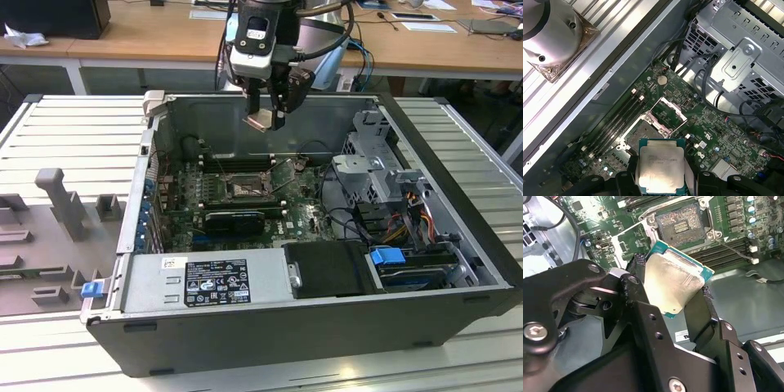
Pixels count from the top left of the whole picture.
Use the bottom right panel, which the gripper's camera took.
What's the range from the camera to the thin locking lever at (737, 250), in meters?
0.313 m from the camera.
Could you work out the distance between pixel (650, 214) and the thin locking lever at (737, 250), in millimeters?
They're about 136 mm apart.
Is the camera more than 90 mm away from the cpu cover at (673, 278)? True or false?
True.
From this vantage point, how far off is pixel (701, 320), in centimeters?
Estimated at 13.2 cm.
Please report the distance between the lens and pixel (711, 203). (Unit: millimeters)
That's 279 mm.
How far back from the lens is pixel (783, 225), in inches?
11.5 in or so.
